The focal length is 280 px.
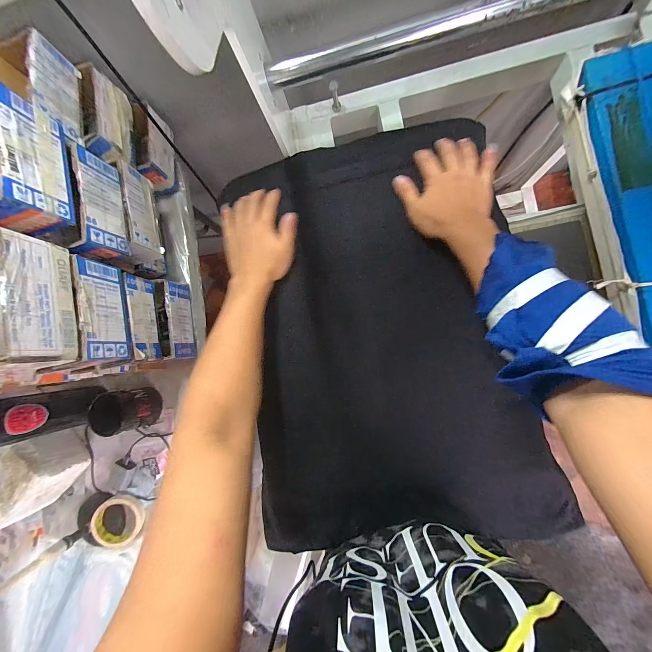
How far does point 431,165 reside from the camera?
1.322 feet

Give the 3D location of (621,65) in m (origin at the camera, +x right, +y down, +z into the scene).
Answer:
(0.368, -0.324, 0.351)

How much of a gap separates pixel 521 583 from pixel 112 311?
572mm

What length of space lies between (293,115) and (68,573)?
1098 millimetres

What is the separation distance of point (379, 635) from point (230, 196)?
572mm

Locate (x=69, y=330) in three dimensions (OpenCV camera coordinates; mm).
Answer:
(-328, 6, 362)

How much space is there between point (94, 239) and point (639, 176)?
2.360 feet

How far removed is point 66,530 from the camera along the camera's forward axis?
661 millimetres

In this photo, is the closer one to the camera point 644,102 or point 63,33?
point 644,102

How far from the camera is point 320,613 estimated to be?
219 mm

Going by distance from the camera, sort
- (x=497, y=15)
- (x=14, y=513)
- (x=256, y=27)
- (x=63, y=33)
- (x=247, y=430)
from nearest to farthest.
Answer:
(x=247, y=430), (x=497, y=15), (x=256, y=27), (x=63, y=33), (x=14, y=513)

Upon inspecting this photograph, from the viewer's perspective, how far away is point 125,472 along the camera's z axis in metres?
0.606

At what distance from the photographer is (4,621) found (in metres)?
0.654

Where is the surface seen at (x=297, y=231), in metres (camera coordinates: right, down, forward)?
(-0.044, -0.148, 0.441)

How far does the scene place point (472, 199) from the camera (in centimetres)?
37.0

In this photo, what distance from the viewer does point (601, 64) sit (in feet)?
1.168

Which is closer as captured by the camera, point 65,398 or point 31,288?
point 31,288

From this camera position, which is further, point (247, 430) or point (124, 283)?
point (124, 283)

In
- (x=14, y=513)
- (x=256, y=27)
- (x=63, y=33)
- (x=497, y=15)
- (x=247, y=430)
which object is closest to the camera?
(x=247, y=430)

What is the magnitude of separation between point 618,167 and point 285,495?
62.7cm

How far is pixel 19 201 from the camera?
331 millimetres

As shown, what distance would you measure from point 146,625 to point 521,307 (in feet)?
1.221

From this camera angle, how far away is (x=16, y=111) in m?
0.348
